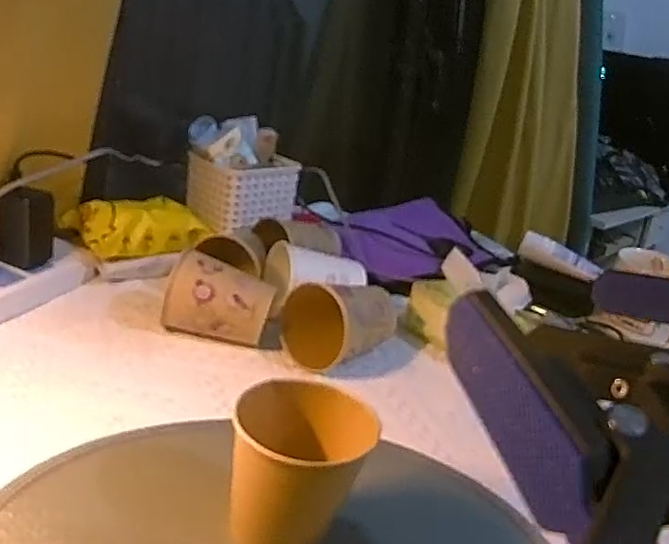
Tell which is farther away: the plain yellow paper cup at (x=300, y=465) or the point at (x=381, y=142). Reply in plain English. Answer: The point at (x=381, y=142) is farther.
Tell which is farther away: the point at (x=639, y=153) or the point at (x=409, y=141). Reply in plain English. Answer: The point at (x=639, y=153) is farther.
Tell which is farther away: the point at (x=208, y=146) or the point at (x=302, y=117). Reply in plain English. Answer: The point at (x=302, y=117) is farther.
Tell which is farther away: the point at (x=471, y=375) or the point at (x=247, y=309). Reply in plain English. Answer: The point at (x=247, y=309) is farther.
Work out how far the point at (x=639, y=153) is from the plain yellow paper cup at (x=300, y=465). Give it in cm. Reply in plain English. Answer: Around 182.7 cm.
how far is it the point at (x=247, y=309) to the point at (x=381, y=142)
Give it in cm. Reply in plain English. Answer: Around 88.7 cm.
